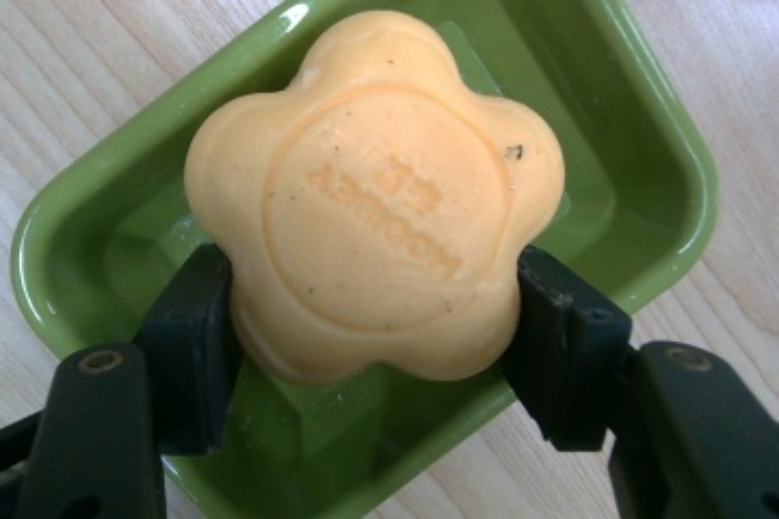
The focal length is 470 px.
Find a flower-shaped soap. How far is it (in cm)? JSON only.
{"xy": [375, 178], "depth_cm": 6.6}
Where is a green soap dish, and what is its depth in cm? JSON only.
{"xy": [622, 223], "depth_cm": 10.3}
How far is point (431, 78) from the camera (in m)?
0.070
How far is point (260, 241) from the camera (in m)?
0.070
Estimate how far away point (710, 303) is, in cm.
14.0
